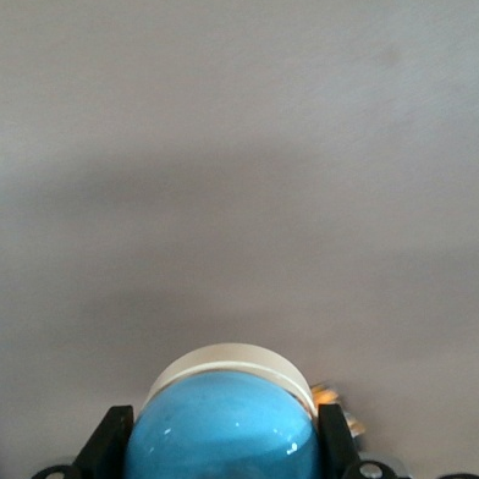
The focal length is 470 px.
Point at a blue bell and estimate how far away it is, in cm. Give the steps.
Location: (224, 458)
Edges: (128, 443), (318, 443)
Span in the image = 318 − 128 = 190 px
Actual span ≈ 5.2 cm
Depth = focal length × actual span / span in the image = 470 × 5.2 / 190 = 12.9 cm
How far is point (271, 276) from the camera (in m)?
0.27
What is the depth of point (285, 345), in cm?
28.1
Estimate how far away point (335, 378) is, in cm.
28.6
